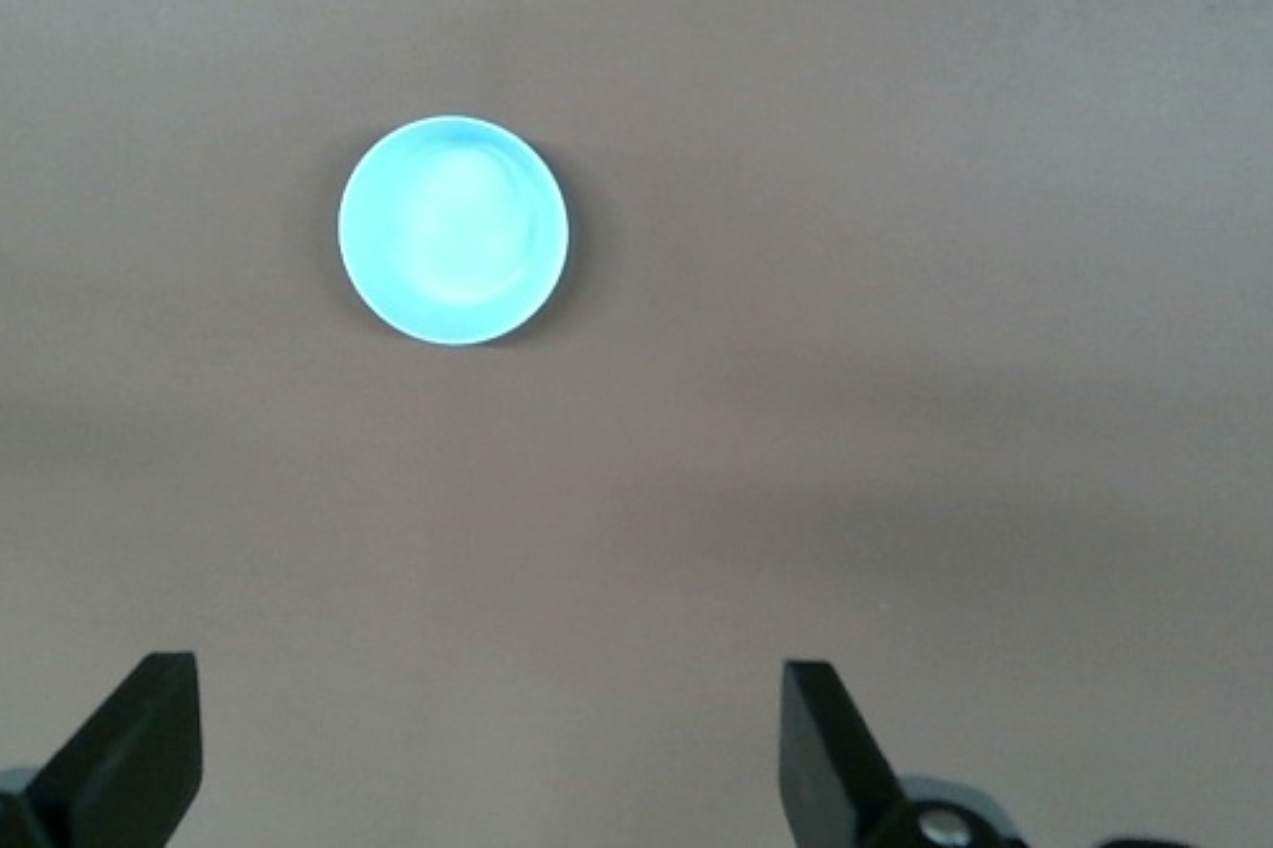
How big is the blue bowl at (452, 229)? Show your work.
Actual span ≈ 12.2 cm
Edge pixels: (453, 116), (453, 344)
Span in pixels = 344 - 116 = 228 px
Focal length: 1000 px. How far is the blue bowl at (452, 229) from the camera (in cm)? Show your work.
Distance from the camera = focal length × actual span / span in pixels = 1000 × 12.2 / 228 = 53.5 cm
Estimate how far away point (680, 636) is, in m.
0.608
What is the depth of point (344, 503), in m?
0.594
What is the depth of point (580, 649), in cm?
61.1
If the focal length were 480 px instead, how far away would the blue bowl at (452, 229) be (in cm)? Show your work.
Distance from the camera = focal length × actual span / span in pixels = 480 × 12.2 / 228 = 25.7 cm
